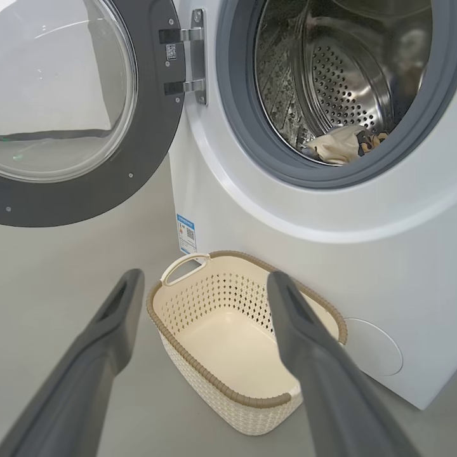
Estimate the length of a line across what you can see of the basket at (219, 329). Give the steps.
Actual span: about 27.8 cm
Edge pixels: (203, 253), (241, 432)
Apparent span = sqrt((241 - 203)^2 + (432 - 253)^2) = 183 px
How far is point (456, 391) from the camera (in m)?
0.459
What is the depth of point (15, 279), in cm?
75.9
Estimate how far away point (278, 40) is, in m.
0.600
